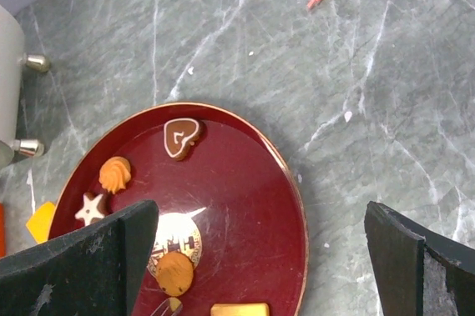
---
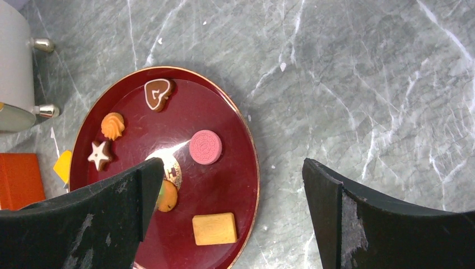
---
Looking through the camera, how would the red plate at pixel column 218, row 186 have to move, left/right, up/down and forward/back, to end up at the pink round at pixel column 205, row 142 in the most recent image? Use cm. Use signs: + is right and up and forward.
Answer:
-1.8, +5.5, +0.3
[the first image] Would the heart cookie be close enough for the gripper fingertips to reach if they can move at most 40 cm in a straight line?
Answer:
Yes.
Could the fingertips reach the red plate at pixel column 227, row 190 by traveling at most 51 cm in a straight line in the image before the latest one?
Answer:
Yes.
